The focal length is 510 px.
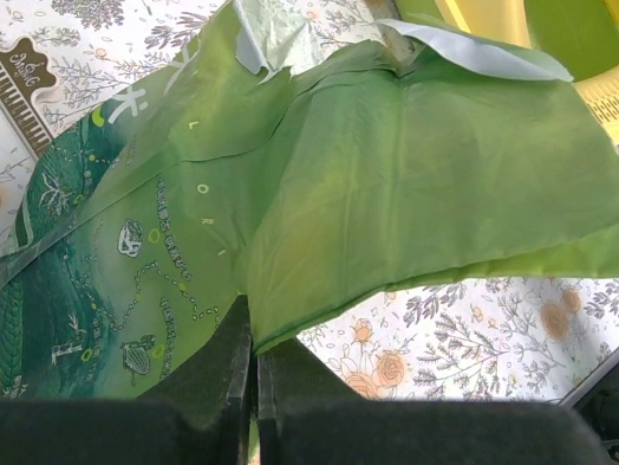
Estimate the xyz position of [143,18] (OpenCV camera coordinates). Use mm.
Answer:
(-141, -181, 419)

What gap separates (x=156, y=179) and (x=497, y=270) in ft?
0.352

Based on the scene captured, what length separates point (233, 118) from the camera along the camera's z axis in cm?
16.7

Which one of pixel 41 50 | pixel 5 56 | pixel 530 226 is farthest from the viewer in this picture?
pixel 41 50

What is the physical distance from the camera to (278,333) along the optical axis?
0.105m

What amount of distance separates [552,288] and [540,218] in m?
0.494

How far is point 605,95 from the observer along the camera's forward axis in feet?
1.821

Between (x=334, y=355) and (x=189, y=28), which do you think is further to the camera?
(x=189, y=28)

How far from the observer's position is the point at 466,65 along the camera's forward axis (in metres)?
0.140

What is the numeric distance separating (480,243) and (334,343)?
308 mm

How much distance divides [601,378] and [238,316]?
555mm

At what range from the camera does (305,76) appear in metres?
0.178

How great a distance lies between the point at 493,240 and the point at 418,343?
353 mm

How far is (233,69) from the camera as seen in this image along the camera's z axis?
0.571 ft

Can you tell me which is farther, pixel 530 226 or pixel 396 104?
pixel 396 104

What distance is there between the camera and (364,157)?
0.420 feet

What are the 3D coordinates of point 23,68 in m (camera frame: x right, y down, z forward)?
(-0.202, -0.116, 0.341)

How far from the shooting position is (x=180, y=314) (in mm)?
159

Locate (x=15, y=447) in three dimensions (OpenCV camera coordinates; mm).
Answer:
(-18, 13, 30)

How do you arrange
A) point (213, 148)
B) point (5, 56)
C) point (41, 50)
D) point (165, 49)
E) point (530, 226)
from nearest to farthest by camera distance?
point (530, 226), point (213, 148), point (5, 56), point (41, 50), point (165, 49)

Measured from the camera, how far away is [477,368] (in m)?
0.473

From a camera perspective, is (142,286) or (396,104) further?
(142,286)

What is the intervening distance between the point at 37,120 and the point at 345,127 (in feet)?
0.951
